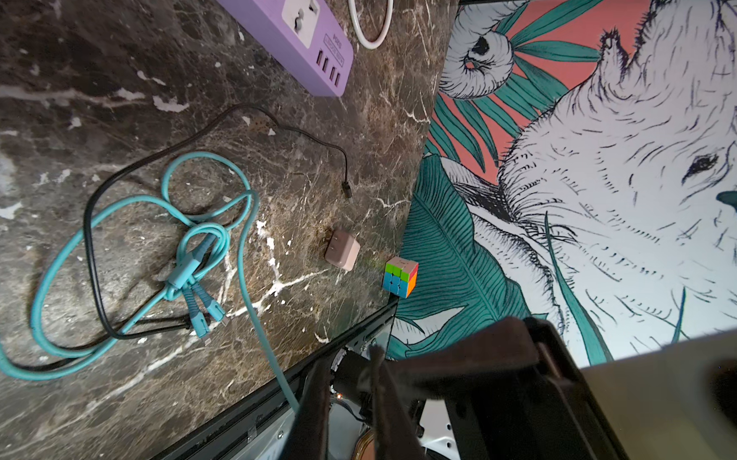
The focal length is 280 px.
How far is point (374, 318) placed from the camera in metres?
0.618

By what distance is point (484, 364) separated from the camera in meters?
0.131

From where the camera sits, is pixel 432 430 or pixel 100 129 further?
pixel 432 430

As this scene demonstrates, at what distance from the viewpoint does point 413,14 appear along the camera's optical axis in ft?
1.434

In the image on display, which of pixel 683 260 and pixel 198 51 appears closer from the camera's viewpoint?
pixel 198 51

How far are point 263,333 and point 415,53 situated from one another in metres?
0.472

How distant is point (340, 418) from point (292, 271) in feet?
0.858

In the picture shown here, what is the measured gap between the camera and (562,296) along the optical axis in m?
0.622

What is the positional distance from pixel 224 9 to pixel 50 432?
0.853ft

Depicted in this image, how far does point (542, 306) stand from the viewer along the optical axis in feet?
2.084

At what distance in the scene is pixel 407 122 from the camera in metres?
0.526

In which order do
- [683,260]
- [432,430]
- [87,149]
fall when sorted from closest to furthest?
1. [87,149]
2. [432,430]
3. [683,260]

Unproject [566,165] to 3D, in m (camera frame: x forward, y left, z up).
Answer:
(0.619, -0.416, 0.129)

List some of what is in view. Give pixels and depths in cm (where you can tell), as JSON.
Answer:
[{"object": "teal cable", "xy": [178, 277]}, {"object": "worktop", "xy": [42, 115], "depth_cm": 11.7}, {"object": "purple power strip", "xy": [330, 64], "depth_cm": 24.2}]

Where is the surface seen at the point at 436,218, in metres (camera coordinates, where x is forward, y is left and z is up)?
(0.724, -0.168, 0.028)

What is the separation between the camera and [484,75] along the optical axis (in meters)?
0.684

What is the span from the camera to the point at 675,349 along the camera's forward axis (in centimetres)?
10.1

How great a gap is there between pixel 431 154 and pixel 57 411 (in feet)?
2.376
